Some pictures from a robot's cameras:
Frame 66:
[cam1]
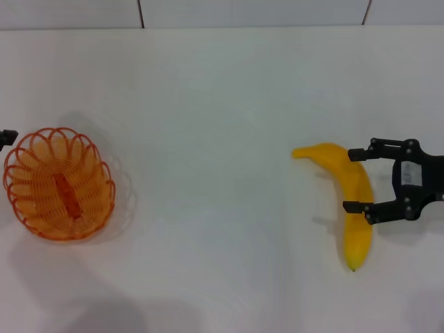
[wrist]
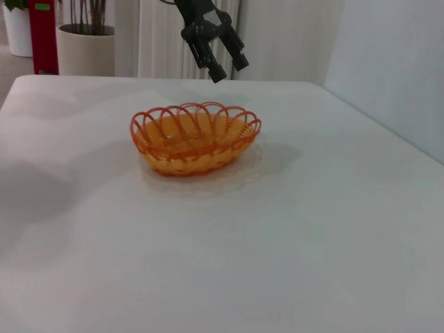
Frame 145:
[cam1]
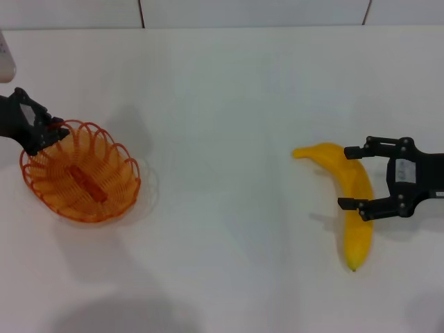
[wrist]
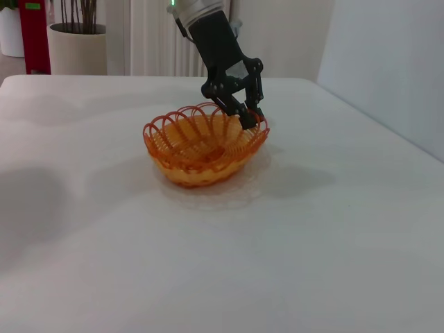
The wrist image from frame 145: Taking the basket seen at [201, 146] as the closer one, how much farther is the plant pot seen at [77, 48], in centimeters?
166.9 cm

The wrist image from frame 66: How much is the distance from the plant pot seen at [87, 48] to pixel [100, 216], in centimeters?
203.0 cm

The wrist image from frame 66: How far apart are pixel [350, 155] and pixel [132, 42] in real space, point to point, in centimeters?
169.9 cm

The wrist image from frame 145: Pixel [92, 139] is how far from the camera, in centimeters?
55.4 cm

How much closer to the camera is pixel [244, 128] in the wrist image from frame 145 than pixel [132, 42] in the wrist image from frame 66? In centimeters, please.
154.8 cm

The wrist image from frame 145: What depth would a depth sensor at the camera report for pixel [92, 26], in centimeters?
243.2 cm

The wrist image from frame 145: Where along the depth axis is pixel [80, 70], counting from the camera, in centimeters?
226.1 cm

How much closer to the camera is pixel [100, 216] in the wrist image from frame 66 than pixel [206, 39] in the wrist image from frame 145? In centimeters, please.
6.3 cm

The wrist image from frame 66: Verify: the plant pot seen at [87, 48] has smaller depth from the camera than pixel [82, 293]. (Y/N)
N

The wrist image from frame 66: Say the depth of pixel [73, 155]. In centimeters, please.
51.3 cm

